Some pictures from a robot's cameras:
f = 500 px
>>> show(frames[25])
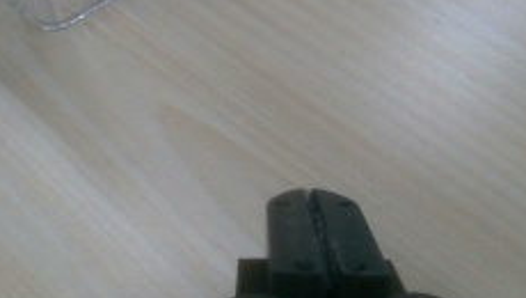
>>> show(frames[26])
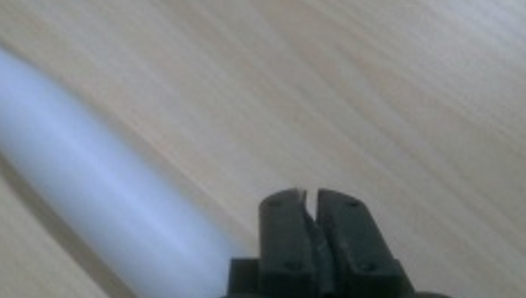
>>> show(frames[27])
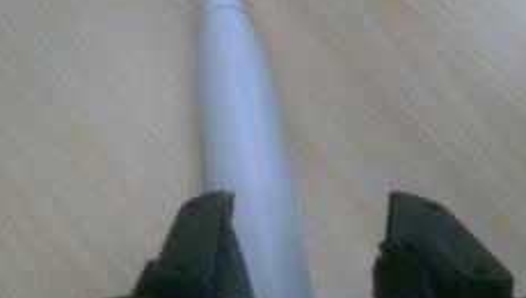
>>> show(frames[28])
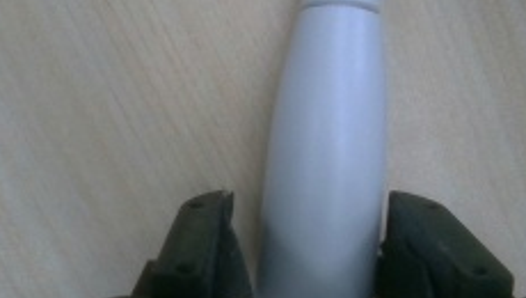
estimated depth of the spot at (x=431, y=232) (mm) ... 79
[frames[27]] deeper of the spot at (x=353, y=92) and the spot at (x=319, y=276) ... spot at (x=353, y=92)
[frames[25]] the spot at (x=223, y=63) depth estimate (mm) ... 183
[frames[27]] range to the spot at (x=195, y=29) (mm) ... 184
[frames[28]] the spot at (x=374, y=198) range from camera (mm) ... 91
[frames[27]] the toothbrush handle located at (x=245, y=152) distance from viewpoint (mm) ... 146
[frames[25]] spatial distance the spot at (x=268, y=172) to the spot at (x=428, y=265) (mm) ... 56
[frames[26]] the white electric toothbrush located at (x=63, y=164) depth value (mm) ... 132
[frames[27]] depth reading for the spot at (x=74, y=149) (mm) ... 160
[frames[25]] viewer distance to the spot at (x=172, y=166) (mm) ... 156
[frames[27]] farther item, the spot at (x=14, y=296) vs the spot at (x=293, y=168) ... spot at (x=293, y=168)
